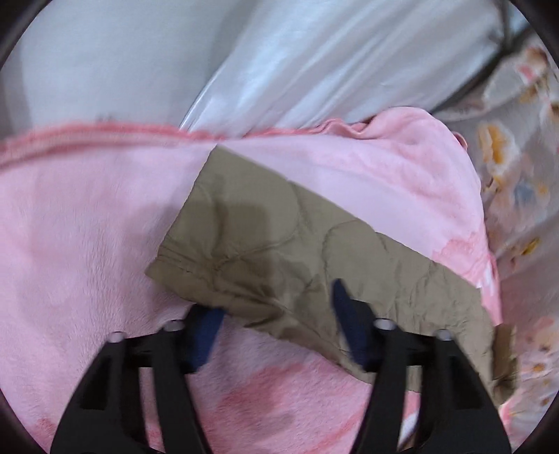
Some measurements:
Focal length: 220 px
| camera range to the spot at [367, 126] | 31.5 centimeters |
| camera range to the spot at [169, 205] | 14.8 centimeters |
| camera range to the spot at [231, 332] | 12.8 centimeters |
